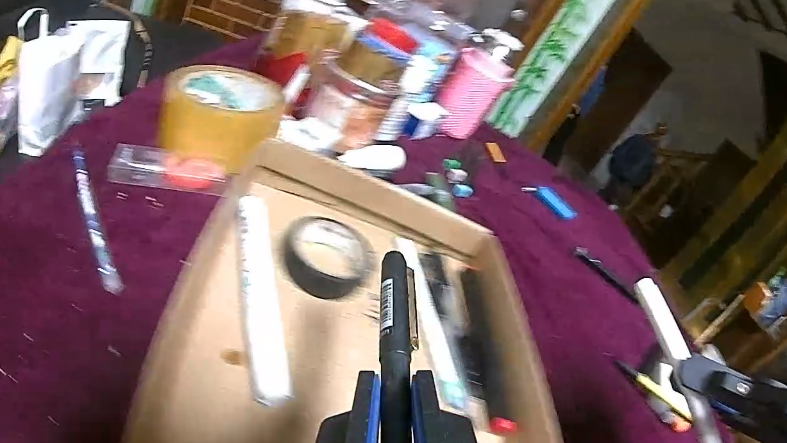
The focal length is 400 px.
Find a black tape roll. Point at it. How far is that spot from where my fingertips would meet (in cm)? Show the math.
Where the fingertips would meet: at (394, 381), depth ≈ 13.1 cm
Black tape roll: at (310, 230), depth ≈ 26.0 cm
Ahead = object depth - fingertip depth = 26.0 - 13.1 = 12.9 cm
Right of the fingertips ≈ -5.7 cm
Down from the fingertips ≈ -6.6 cm
Total distance = √(ahead² + right² + down²) = √(12.9² + (-5.7)² + (-6.6)²) = 15.6 cm
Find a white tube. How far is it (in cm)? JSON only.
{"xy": [260, 305], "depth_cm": 20.0}
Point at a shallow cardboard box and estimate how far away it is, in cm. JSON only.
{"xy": [196, 424], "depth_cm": 15.2}
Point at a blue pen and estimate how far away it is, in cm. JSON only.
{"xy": [107, 271], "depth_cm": 17.1}
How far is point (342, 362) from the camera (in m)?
0.214
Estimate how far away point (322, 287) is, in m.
0.232
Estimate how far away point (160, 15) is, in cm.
97.5
